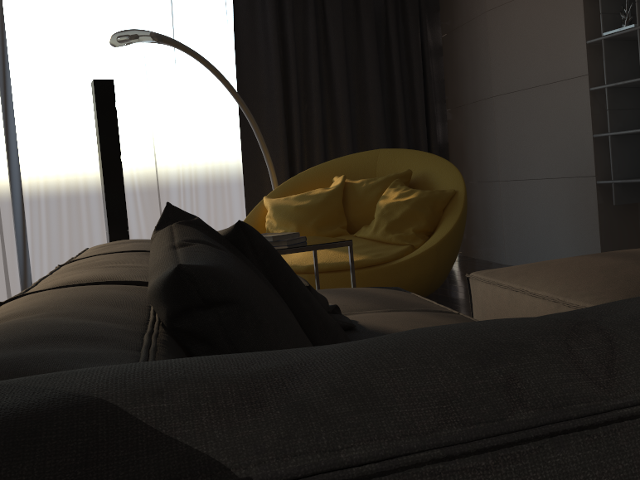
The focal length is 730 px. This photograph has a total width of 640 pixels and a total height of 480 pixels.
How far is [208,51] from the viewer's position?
6.18 metres

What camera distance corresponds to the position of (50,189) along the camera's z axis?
18.8ft

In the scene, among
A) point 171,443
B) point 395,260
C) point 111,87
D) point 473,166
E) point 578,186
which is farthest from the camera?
point 473,166

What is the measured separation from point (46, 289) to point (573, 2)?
4424mm

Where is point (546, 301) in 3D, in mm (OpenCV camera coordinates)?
(750, 207, 2359)

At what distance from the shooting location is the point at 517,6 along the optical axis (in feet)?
17.5

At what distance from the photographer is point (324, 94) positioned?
636cm

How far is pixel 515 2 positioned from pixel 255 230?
4.74m

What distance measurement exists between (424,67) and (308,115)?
1.27m

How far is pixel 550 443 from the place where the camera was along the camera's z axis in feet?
1.43

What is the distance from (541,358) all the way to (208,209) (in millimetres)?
5808

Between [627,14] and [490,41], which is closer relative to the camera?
[627,14]

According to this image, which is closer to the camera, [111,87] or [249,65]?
[111,87]

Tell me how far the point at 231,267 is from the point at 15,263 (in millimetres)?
5052

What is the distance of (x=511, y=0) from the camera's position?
5.41 metres

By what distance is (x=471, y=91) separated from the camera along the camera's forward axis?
6.21m

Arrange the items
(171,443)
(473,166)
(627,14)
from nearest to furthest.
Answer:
(171,443)
(627,14)
(473,166)

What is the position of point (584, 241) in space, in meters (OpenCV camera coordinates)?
(1.86, 0.02, 4.96)

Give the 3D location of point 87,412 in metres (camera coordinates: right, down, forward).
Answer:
(-0.13, 0.10, 0.45)

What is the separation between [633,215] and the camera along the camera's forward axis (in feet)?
16.1

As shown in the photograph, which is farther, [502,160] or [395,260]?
[502,160]

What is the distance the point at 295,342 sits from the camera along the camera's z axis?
3.43 feet

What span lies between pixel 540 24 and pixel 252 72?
233 centimetres
